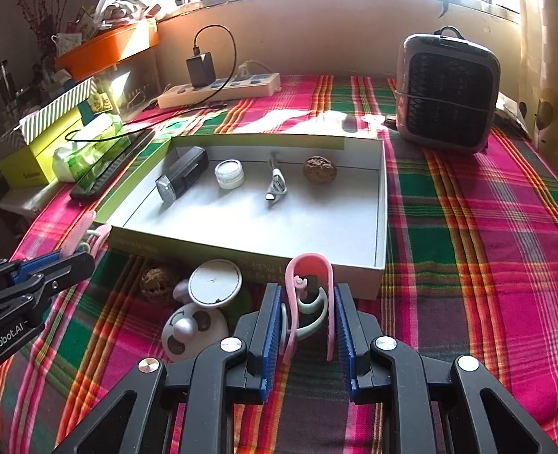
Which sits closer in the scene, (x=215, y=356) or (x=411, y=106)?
(x=215, y=356)

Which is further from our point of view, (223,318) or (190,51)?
(190,51)

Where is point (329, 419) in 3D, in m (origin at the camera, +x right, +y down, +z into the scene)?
(0.024, 0.104, 0.120)

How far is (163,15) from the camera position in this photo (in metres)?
0.493

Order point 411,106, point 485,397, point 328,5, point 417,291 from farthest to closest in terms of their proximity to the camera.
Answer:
point 328,5 > point 411,106 > point 417,291 > point 485,397

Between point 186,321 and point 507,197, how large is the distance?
1.008 feet

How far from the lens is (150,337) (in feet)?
0.547

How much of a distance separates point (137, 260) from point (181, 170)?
9.9cm

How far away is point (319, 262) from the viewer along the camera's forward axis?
0.114 m

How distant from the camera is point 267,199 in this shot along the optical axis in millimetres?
238

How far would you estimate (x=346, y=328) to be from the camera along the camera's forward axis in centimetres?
8.3

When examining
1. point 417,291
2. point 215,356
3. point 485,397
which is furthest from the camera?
point 417,291

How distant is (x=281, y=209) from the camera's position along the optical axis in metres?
0.234

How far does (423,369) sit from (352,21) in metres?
0.604

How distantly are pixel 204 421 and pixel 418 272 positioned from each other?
0.169 m

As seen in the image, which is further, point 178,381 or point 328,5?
point 328,5

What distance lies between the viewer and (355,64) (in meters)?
0.496

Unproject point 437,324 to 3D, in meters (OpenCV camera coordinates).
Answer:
(0.099, 0.063, 0.145)

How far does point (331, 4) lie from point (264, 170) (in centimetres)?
43.7

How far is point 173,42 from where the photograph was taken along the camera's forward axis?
1.782 feet

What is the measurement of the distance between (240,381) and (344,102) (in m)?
0.421

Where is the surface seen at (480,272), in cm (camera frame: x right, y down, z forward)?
(14.9, 3.5, 16.1)

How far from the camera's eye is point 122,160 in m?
0.335
